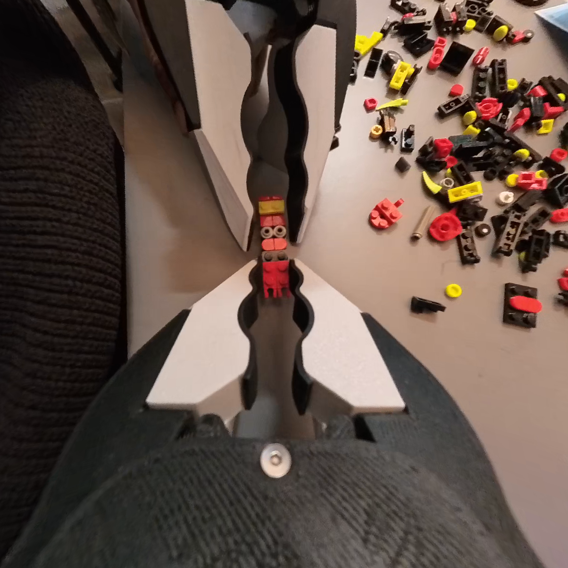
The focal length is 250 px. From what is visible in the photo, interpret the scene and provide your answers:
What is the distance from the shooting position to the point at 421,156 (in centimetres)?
17.6

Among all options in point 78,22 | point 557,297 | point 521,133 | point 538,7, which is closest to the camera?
point 557,297

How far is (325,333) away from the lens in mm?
85

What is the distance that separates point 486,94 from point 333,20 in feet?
0.45

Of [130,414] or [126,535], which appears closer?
[126,535]

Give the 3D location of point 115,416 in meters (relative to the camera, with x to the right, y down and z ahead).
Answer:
(-0.040, 0.032, 0.060)

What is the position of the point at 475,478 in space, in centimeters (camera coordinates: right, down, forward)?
(3.8, 3.9, 5.2)

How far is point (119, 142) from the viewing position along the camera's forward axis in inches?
7.33

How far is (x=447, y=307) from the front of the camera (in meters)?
0.16

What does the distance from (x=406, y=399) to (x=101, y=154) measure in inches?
7.29

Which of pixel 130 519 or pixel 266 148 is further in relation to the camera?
pixel 266 148

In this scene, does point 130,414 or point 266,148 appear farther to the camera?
point 266,148

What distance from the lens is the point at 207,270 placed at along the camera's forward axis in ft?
0.53

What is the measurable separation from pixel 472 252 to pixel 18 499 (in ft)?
0.85

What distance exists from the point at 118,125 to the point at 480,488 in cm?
29.8

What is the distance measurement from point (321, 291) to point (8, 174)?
0.482 ft

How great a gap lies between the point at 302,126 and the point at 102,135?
0.12 meters

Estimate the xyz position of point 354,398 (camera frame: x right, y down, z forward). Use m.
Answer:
(0.018, 0.029, 0.065)

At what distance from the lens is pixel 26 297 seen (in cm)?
11.0

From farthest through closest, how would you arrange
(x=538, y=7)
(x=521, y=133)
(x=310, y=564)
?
(x=538, y=7)
(x=521, y=133)
(x=310, y=564)

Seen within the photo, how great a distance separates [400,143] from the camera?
0.18m

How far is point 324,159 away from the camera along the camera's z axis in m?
0.14

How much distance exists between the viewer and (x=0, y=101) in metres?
0.11
